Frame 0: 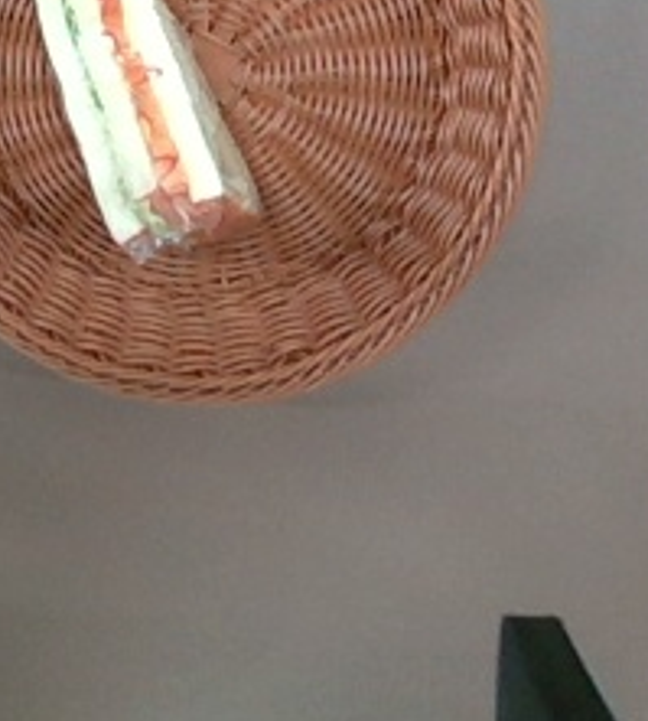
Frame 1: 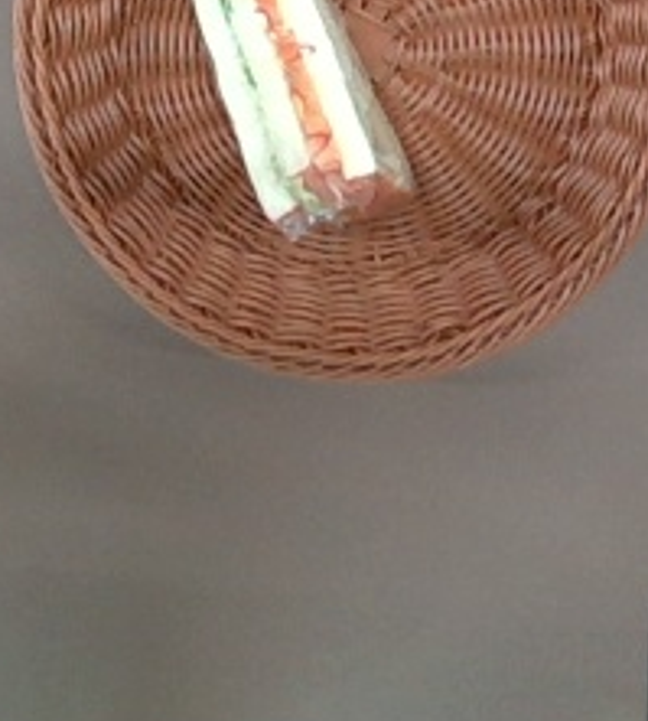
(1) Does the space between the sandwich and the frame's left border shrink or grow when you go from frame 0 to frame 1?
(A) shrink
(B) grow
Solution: (B)
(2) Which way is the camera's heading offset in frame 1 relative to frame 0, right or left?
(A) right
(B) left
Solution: (B)
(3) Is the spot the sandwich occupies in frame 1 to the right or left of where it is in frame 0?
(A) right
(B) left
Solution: (A)
